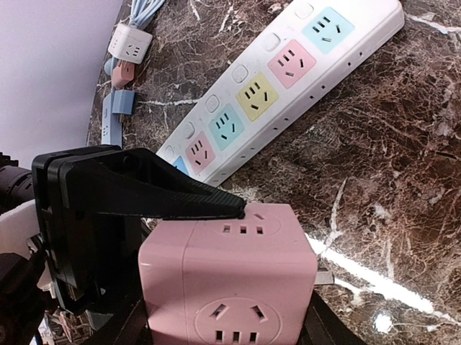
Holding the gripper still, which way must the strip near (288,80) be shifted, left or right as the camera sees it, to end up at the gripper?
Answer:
left
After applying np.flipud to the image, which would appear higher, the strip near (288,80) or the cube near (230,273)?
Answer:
the cube
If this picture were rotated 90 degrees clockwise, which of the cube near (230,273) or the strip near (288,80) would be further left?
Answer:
the cube
